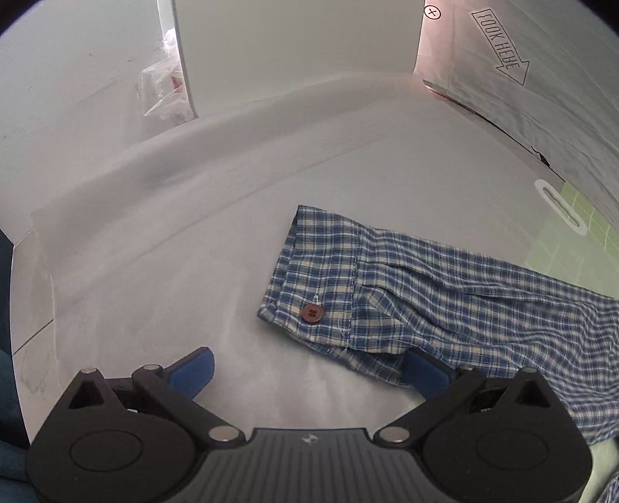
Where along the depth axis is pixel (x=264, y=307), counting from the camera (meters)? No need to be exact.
0.17
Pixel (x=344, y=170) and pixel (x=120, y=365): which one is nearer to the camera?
pixel (x=120, y=365)
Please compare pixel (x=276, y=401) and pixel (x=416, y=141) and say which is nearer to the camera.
pixel (x=276, y=401)
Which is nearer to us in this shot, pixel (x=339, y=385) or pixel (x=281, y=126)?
pixel (x=339, y=385)
